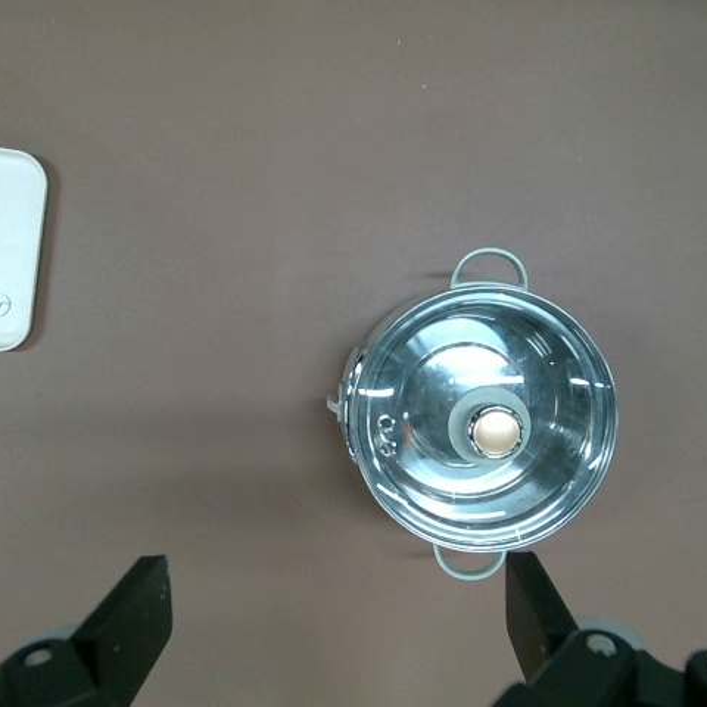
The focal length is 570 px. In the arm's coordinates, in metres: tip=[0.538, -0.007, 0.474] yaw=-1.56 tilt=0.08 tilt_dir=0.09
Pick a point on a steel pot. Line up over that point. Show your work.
Steel pot: at (472, 404)
Where the gripper would land: (363, 406)
Gap right in the image ≈ 0.092 m
Gap up in the image ≈ 0.007 m
Image right, in the arm's axes = (cos(yaw), sin(yaw)) = (cos(-1.56), sin(-1.56)) = (0.011, -1.000)
Image up, in the arm's axes = (-sin(yaw), cos(yaw)) = (1.000, 0.011)
Move = gap right × image right + gap up × image up = 0.092 × (0.011, -1.000) + 0.007 × (1.000, 0.011) = (0.008, -0.092) m
Goal = tip + move = (0.538, -0.007) + (0.008, -0.092) = (0.546, -0.099) m
Distance to move = √(0.008² + (-0.092)²) = 0.092 m
Lined up already (within 0.02 m)? 0.092 ≥ 0.02, so no
